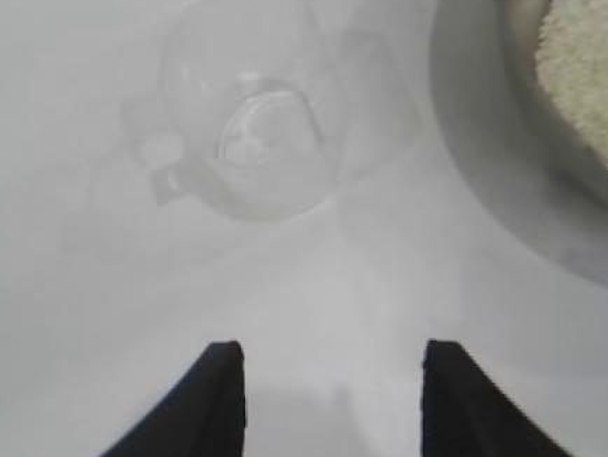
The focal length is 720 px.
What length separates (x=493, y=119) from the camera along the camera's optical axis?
32.5cm

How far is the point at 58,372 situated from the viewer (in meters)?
0.308

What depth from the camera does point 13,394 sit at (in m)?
0.306

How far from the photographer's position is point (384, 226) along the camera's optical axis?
1.037 ft

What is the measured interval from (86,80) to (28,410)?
0.148 metres

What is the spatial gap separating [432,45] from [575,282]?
4.96 inches

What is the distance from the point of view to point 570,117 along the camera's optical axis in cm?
30.5

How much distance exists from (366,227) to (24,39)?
7.26 inches

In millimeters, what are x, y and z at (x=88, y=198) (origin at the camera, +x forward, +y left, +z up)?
(327, 95, 13)

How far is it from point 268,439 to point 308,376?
3.0 cm

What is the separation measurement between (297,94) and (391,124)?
0.149 feet

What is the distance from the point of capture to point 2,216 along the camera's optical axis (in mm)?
327

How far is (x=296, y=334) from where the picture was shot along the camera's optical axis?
0.306 metres

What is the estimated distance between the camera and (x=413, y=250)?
0.313m

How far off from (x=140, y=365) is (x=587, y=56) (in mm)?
237

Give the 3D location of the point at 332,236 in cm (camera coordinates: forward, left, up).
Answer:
(31.6, -1.3, -0.3)

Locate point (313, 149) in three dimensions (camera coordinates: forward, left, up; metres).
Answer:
(0.327, -0.004, 0.036)

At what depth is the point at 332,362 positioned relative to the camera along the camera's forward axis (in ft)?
0.993
